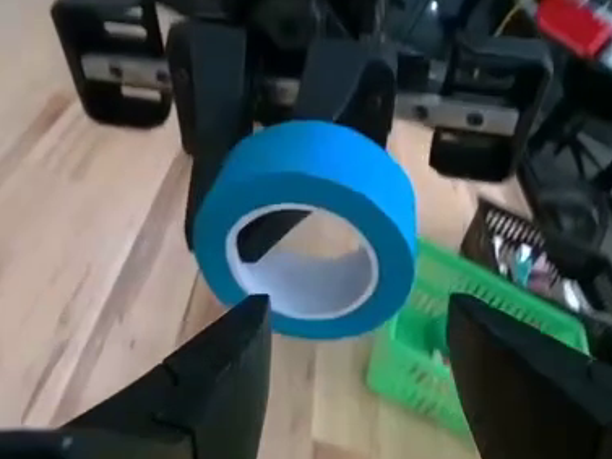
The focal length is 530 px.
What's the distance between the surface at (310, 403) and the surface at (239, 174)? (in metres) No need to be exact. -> 0.22 m
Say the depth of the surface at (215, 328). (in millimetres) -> 89 mm
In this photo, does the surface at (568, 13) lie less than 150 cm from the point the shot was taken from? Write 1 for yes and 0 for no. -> 0
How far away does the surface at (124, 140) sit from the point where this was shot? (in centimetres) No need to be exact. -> 41 cm
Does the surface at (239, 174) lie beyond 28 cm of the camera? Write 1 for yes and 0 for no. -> 0
